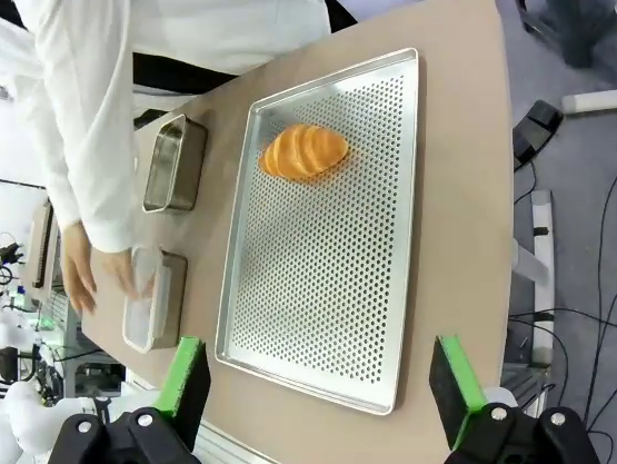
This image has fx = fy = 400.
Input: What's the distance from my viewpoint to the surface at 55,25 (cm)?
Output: 38.6
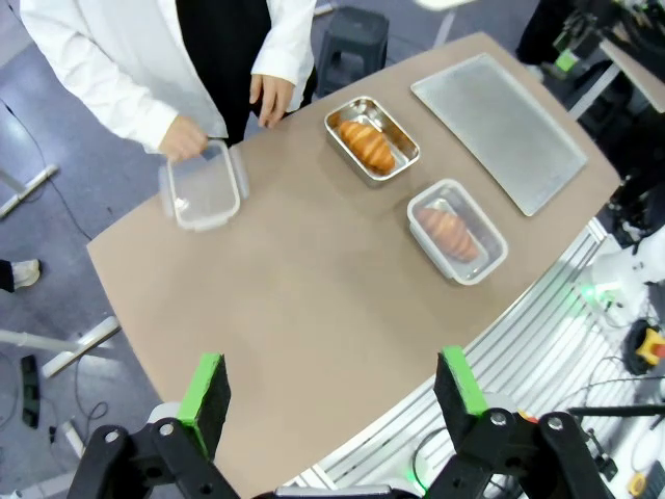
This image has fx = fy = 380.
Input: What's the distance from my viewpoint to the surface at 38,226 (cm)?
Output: 155.2
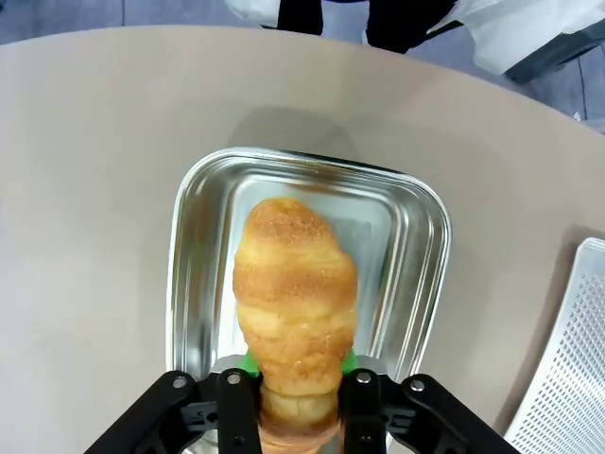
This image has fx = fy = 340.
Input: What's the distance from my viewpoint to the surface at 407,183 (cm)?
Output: 14.6
